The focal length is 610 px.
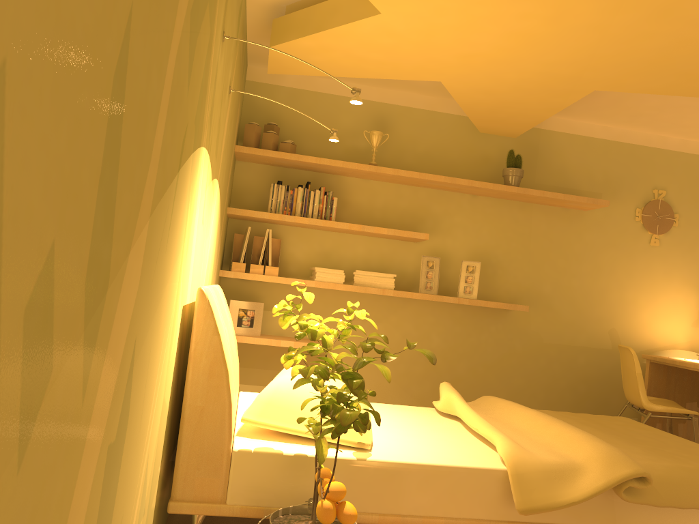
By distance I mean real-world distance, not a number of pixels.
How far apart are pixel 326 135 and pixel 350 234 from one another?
2.34 feet

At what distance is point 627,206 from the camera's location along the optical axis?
460 centimetres

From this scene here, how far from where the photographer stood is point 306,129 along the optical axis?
166 inches

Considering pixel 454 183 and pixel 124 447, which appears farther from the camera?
pixel 454 183

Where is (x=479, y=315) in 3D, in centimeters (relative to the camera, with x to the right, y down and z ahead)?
(94, 39, 439)

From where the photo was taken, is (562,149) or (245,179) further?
(562,149)

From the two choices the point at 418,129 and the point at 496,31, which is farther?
the point at 418,129

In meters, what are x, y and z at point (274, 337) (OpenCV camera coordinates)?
(-0.50, 0.50, 4.00)

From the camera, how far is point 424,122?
14.3 ft

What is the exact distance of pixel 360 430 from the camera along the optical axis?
4.60 feet

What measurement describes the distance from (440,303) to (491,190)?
877 mm

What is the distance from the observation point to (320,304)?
4.21 metres

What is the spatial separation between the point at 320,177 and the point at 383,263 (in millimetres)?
747

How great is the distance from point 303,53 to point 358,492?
7.31ft

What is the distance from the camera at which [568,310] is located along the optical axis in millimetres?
4498

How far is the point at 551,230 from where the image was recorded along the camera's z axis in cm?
450

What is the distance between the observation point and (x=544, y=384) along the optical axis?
4451mm

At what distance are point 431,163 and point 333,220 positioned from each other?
91 centimetres

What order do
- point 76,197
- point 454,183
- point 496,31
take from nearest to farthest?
point 76,197 → point 496,31 → point 454,183

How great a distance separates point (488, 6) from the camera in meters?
2.47

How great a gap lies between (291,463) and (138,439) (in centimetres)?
73

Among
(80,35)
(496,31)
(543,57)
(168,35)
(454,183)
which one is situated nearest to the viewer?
(80,35)

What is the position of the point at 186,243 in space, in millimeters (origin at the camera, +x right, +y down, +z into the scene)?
(-492, -57, 1829)
